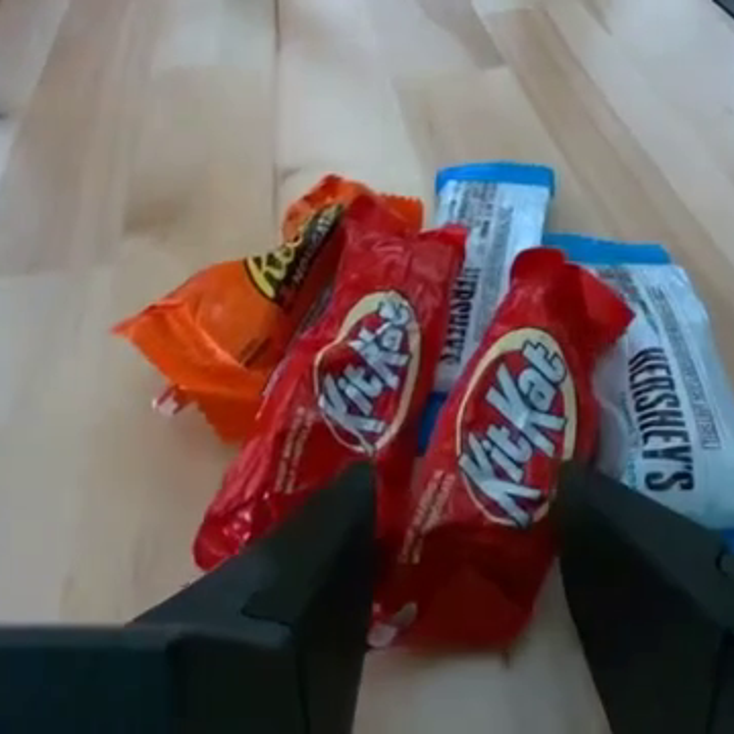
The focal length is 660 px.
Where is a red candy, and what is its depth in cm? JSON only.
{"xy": [516, 421], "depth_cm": 11.0}
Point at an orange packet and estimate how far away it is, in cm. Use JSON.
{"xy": [213, 333], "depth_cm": 13.5}
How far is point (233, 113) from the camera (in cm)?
23.2
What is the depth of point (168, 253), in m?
0.18
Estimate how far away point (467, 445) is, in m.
0.11
